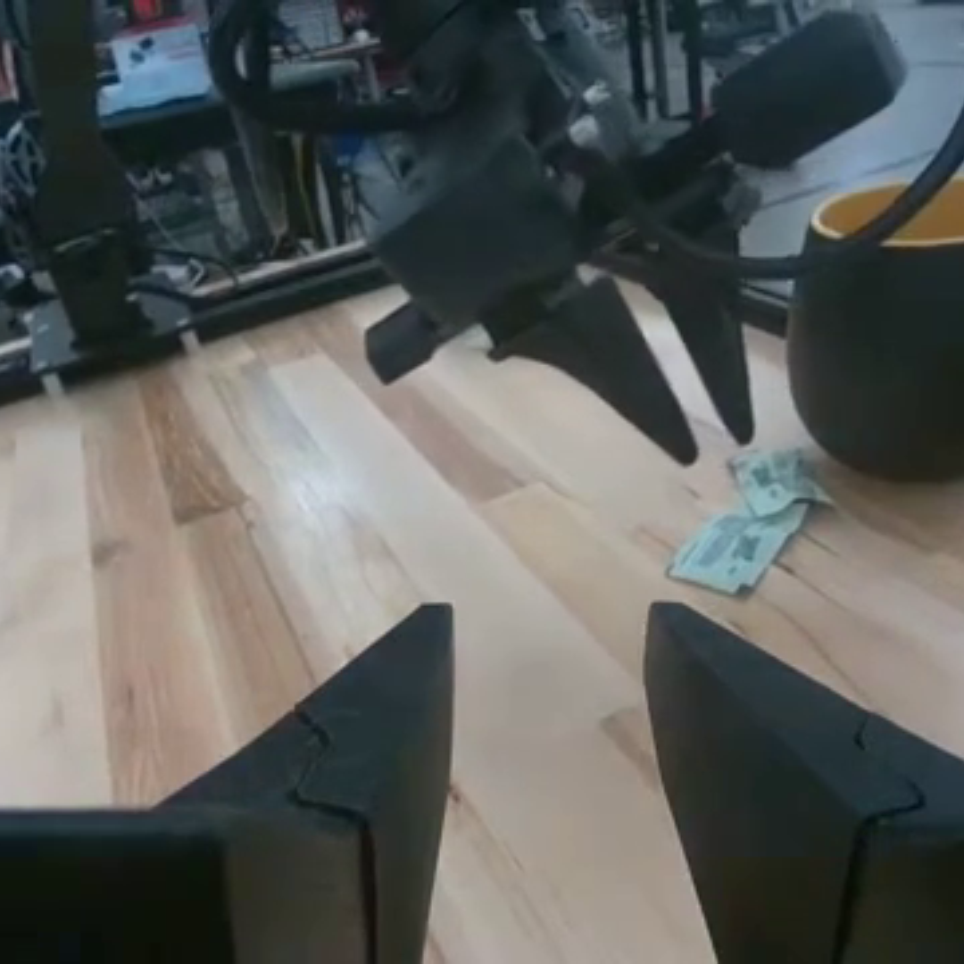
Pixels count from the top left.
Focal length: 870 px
the yellow-orange cup located at (938, 317) L-R distance from jaws (centimeters): right 16
lens-to-yellow-orange cup located at (938, 317) distance (centimeters): 31
